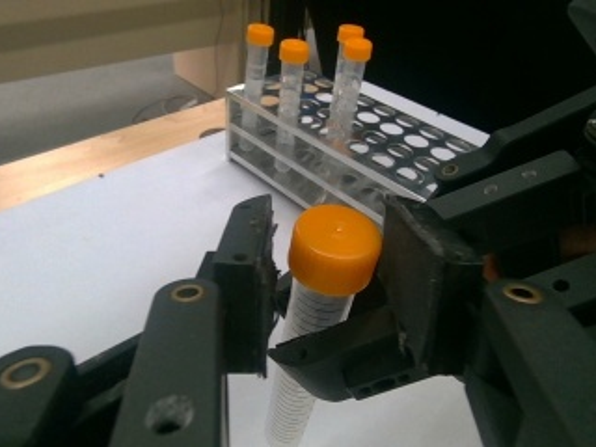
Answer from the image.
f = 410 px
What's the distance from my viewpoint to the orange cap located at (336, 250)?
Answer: 0.088 metres
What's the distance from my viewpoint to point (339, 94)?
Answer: 0.332 metres
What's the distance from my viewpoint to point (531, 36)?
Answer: 0.873 metres
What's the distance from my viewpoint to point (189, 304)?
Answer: 0.065 metres
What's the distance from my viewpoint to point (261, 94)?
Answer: 0.348 metres
